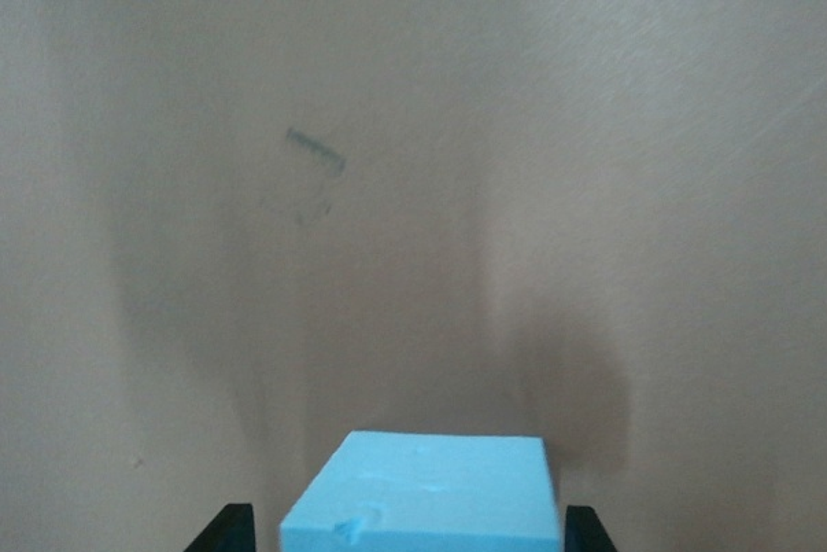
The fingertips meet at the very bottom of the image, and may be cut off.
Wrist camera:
How far off is the light blue block at <423, 543> from the hand's fingertips?
Options: 3.6 in | 1.0 in | 2.4 in | 1.5 in
2.4 in
